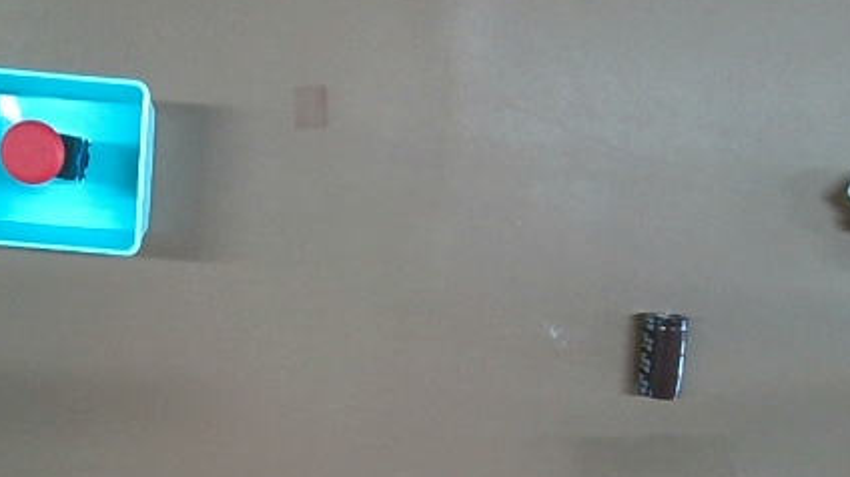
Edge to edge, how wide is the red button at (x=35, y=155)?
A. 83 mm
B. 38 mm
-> B
